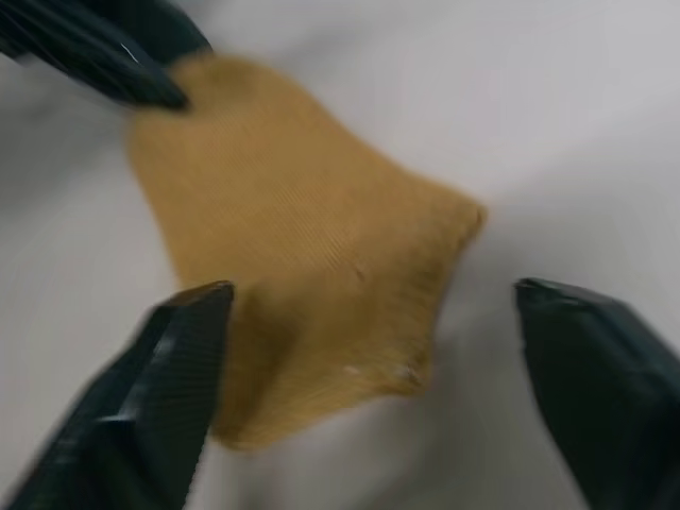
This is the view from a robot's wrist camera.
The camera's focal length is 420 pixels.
> What's the range from the camera to the spot at pixel (420, 241)?
12.0 centimetres
> Can you tell how far the spot at pixel (169, 385) is from the camera?
6.5 centimetres
> 20 centimetres — is the spot at pixel (400, 330) closer than that to the camera?
yes
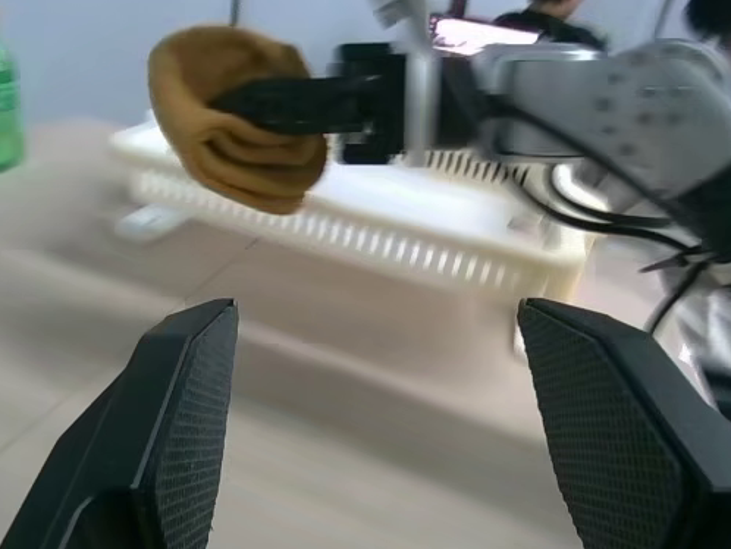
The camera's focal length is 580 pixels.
> What's the range from the camera to the spot at pixel (608, 385)?
7.4 centimetres
> Can you tell how far the spot at pixel (476, 259) is from the camera?
39.1 centimetres
> 40 centimetres — is the spot at pixel (655, 163) closer than that to the camera?
yes
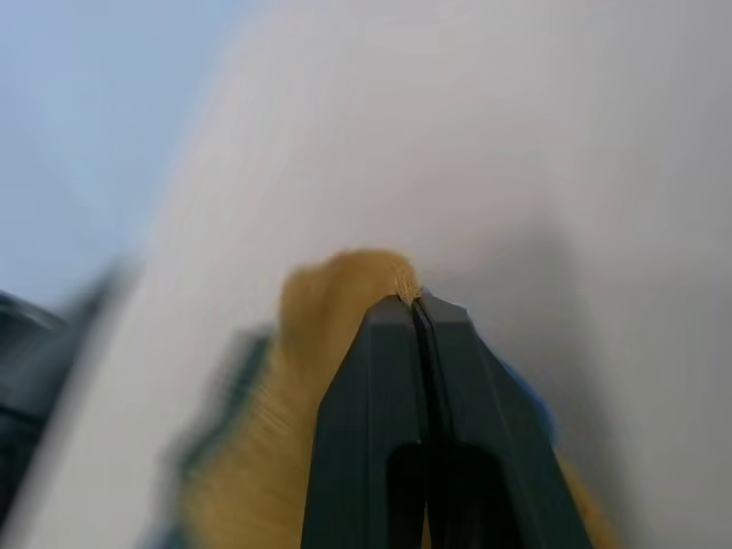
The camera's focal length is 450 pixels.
> What's the range from the camera to the spot at pixel (454, 356)?
6.9 centimetres
> Can you tell how far the spot at pixel (596, 374) is from the camera?
12.0 centimetres
> 11 centimetres — is the spot at pixel (563, 221) closer than that to the camera?
no
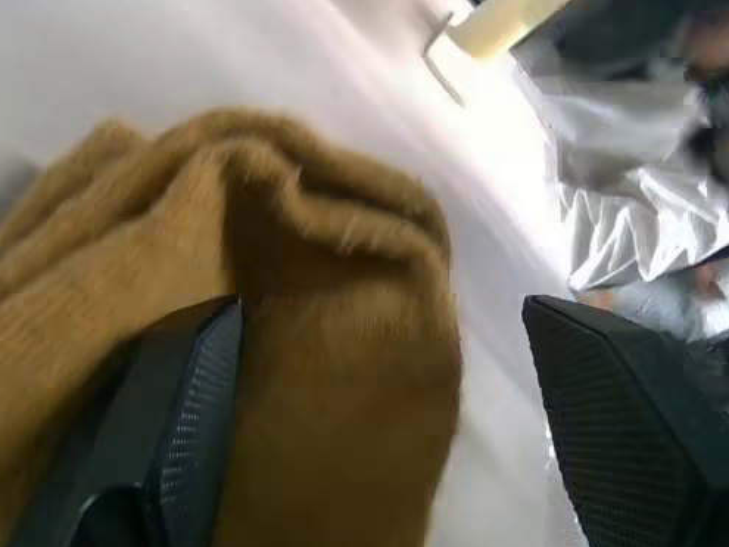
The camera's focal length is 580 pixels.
> What's the range from the camera to the spot at pixel (497, 46)?
39.9 centimetres
> Can you tell how far the spot at pixel (391, 413) is from the camera?
9.9 centimetres
> 20 centimetres — is the spot at pixel (3, 447) closer than that to the camera?
yes
